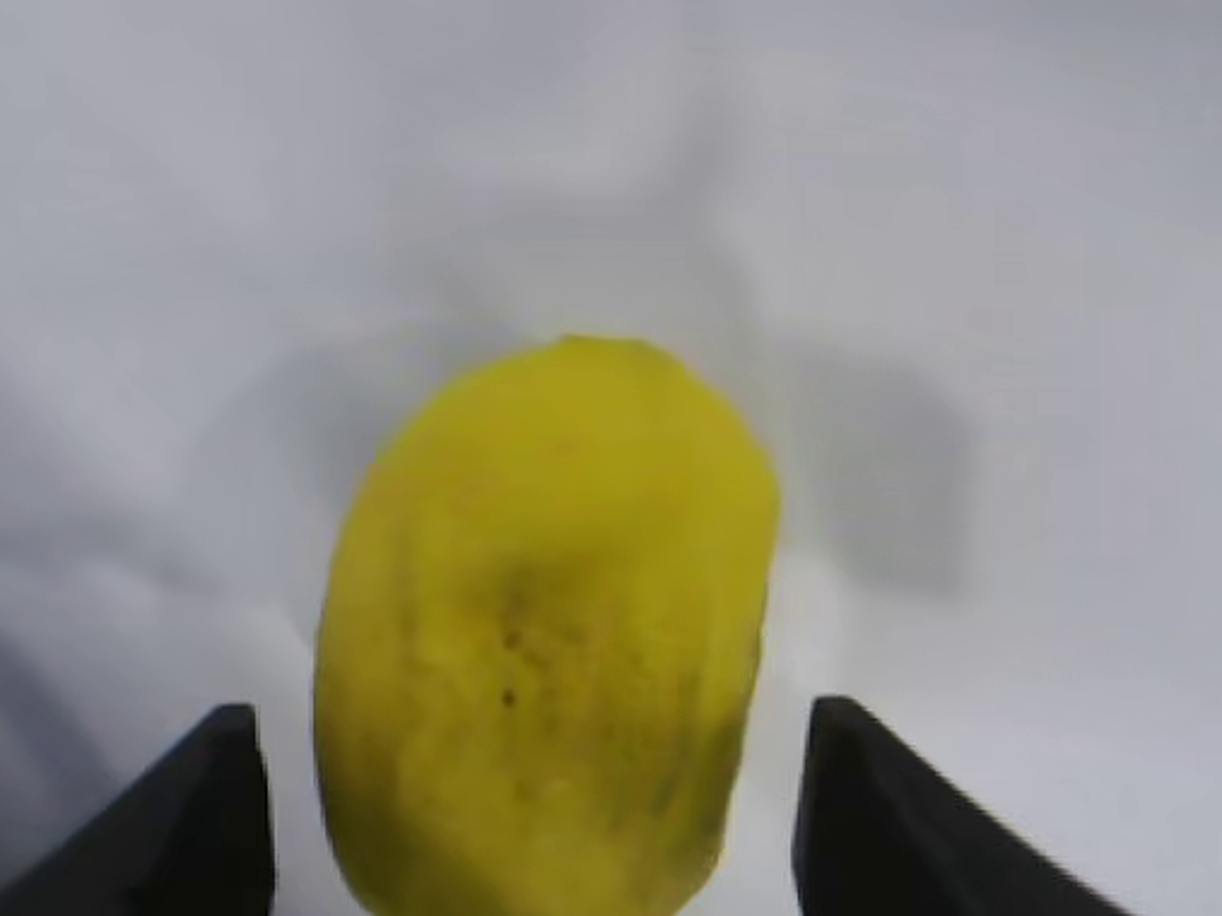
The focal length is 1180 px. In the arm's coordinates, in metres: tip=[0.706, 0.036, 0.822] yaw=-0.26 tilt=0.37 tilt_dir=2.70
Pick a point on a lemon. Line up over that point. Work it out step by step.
Lemon: pixel (543, 654)
Going straight down, the gripper lands at: (524, 782)
Error right in the picture: about 0.006 m
Error up in the picture: about 0.021 m
Picture right, in the arm's axes = (cos(yaw), sin(yaw)) = (cos(-0.26), sin(-0.26)) = (0.966, -0.257)
Picture up, in the arm's axes = (-sin(yaw), cos(yaw)) = (0.257, 0.966)
Move = error right * picture right + error up * picture up = 0.006 * (0.966, -0.257) + 0.021 * (0.257, 0.966) = (0.011, 0.019) m
Goal = tip + move = (0.706, 0.036) + (0.011, 0.019) = (0.717, 0.055) m
Distance to move = sqrt(0.011^2 + 0.019^2) = 0.022 m
Lined up already (within 0.02 m)? 0.022 >= 0.02, so no
